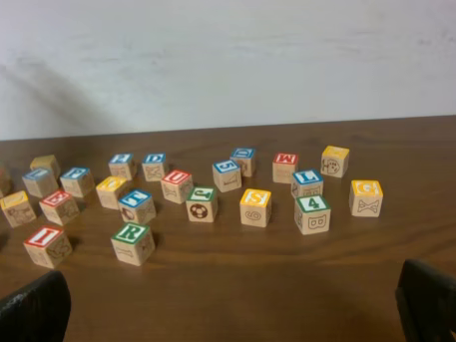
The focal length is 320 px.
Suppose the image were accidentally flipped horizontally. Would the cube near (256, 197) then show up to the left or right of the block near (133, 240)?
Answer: Left.
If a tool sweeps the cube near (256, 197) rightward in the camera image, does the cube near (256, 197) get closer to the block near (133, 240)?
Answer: No.
